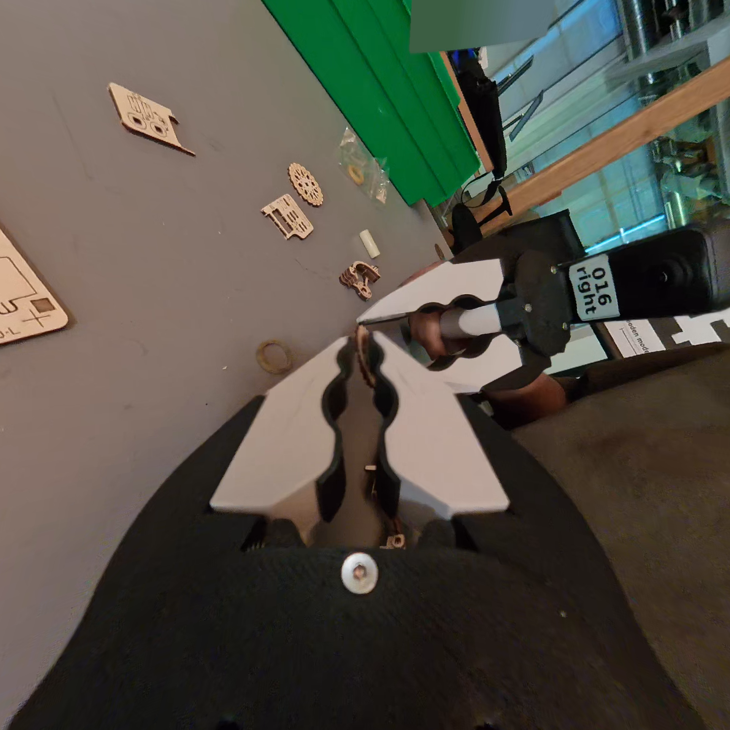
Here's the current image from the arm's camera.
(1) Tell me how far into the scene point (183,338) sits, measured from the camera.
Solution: approximately 5.0 in
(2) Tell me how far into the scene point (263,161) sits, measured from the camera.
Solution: approximately 8.2 in
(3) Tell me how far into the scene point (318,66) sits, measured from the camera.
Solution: approximately 12.5 in
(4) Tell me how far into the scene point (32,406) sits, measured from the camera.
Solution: approximately 3.5 in
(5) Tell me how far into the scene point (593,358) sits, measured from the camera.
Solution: approximately 45.9 in
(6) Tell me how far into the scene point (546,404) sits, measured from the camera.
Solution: approximately 13.9 in
